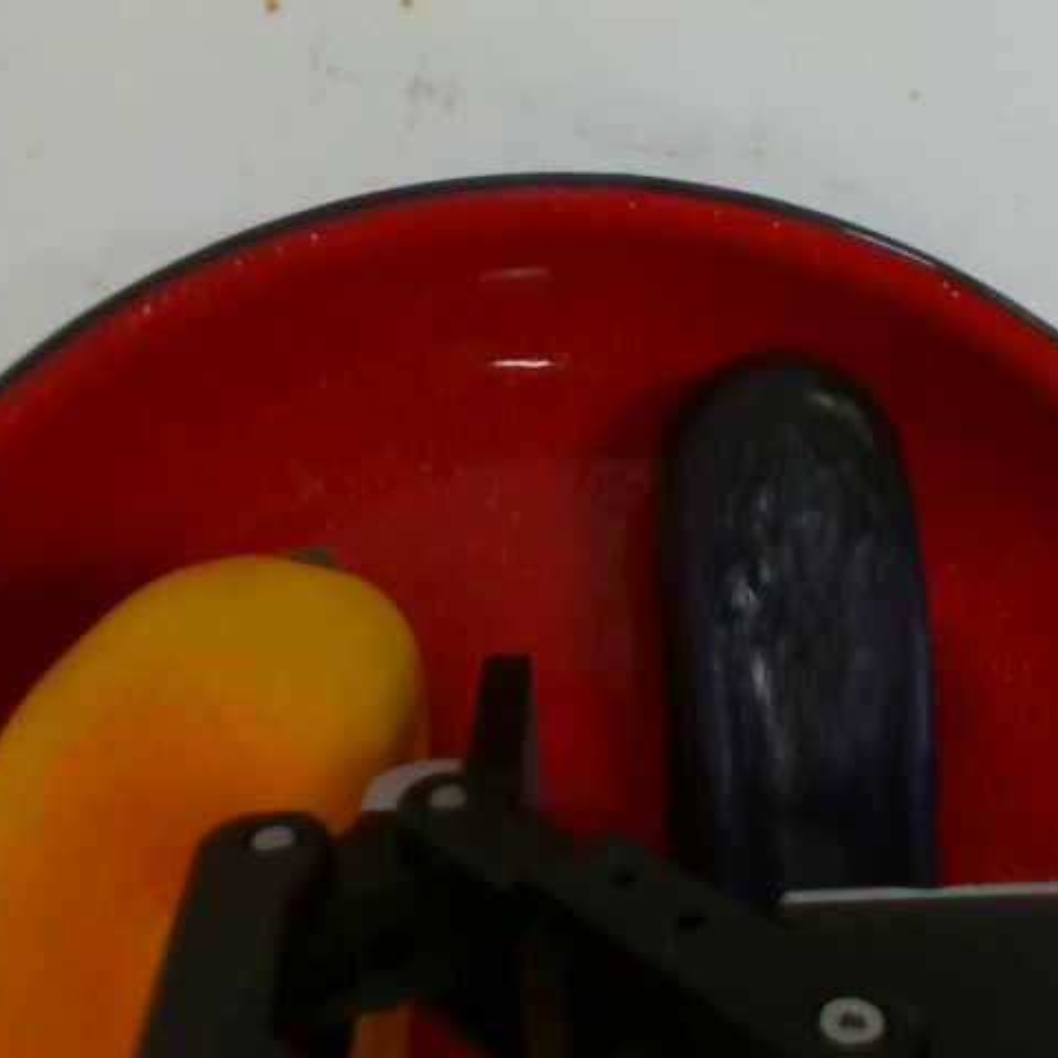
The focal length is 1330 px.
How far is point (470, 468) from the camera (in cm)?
23.7
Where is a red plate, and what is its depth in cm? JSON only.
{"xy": [300, 375], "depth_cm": 22.8}
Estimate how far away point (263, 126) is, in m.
0.255
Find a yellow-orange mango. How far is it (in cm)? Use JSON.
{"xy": [168, 770], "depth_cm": 17.2}
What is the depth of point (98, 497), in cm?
22.0
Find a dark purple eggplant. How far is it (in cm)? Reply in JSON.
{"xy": [796, 594], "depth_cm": 19.5}
